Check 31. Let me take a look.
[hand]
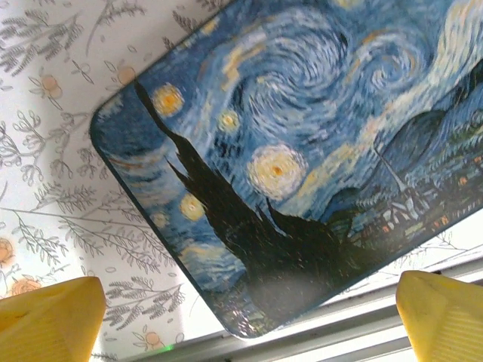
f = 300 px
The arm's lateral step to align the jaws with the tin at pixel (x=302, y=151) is 0.9 in right.
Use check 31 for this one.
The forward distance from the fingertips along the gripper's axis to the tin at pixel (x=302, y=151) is 1.8 in.
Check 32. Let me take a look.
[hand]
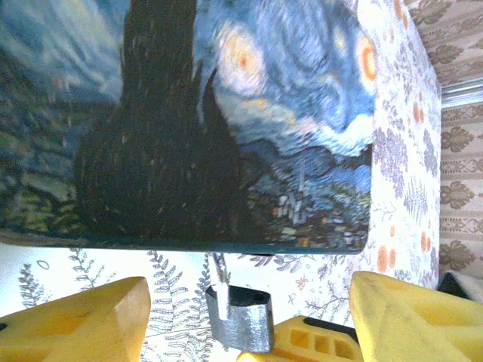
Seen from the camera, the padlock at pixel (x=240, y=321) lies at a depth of 5.1 in.
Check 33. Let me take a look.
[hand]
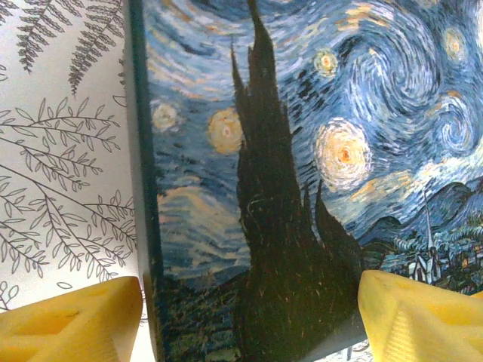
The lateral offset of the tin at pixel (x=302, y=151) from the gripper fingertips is 0.6 in right.
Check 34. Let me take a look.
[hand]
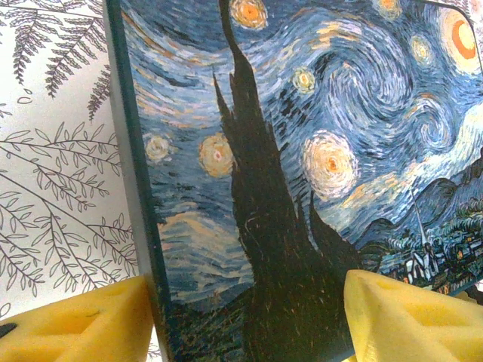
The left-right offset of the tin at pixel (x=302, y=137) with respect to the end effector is 0.7 in right.
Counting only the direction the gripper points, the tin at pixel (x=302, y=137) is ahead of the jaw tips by 0.8 in.
